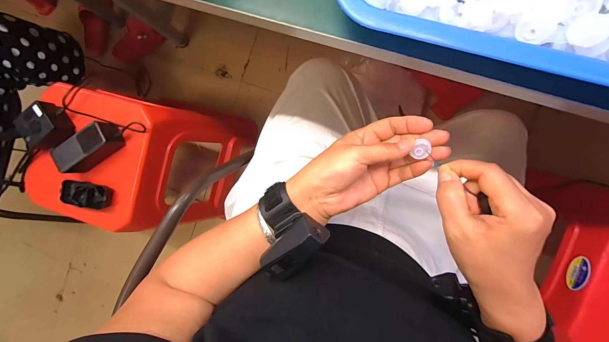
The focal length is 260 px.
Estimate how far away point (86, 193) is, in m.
0.549
